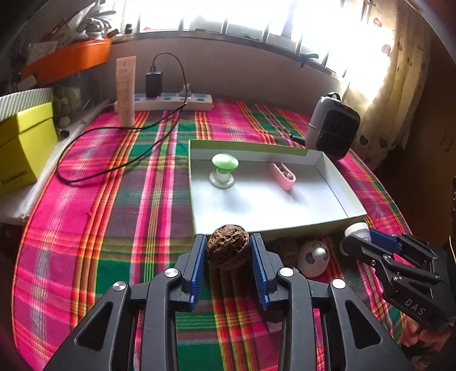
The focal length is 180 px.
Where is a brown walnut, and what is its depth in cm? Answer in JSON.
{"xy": [227, 250], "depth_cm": 10.4}
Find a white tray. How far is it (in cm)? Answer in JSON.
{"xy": [271, 210], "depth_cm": 21.6}
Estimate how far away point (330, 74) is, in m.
0.51
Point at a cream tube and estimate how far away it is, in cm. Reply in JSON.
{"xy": [126, 91], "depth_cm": 24.5}
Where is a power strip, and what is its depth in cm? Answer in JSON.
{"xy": [174, 101], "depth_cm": 36.4}
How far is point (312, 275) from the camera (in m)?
0.16
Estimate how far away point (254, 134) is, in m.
0.34
